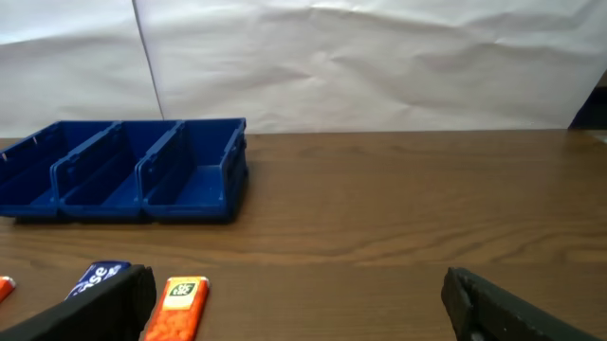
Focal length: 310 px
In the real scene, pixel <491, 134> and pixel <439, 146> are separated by 129 millimetres, point to point.
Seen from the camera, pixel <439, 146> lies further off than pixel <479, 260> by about 228 millimetres.
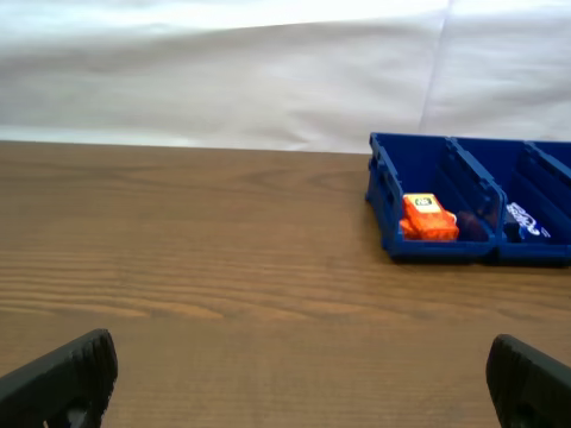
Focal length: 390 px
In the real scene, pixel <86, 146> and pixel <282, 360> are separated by 494 millimetres, point to point.
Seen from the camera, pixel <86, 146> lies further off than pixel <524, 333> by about 294 millimetres.
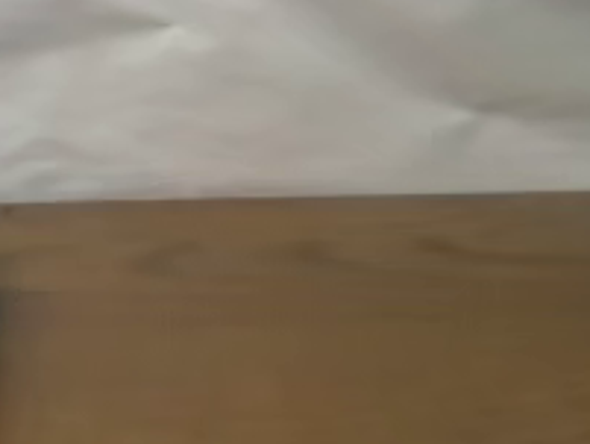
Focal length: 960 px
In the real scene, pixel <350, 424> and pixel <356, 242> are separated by 175 millimetres, point to point.
